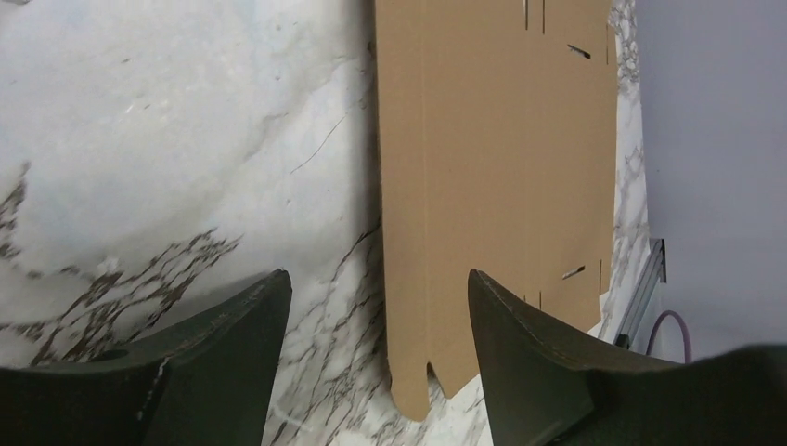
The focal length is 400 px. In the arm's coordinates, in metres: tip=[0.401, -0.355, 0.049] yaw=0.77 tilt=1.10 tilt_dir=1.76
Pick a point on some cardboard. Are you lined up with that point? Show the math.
Cardboard: pixel (498, 67)
Spot straight below the gripper: (328, 271)
Offset right in the picture ≈ 0.129 m
Offset up in the picture ≈ 0.117 m
Picture right, in the arm's axes = (cos(yaw), sin(yaw)) = (cos(0.77), sin(0.77)) = (0.718, 0.696)
Picture up, in the arm's axes = (-sin(yaw), cos(yaw)) = (-0.696, 0.718)
Move = offset right × picture right + offset up × picture up = 0.129 × (0.718, 0.696) + 0.117 × (-0.696, 0.718) = (0.011, 0.174) m
Goal = tip + move = (0.401, -0.355) + (0.011, 0.174) = (0.412, -0.181) m
Length of the move = √(0.011² + 0.174²) = 0.174 m
Lined up (within 0.02 m)? 0.174 ≥ 0.02, so no
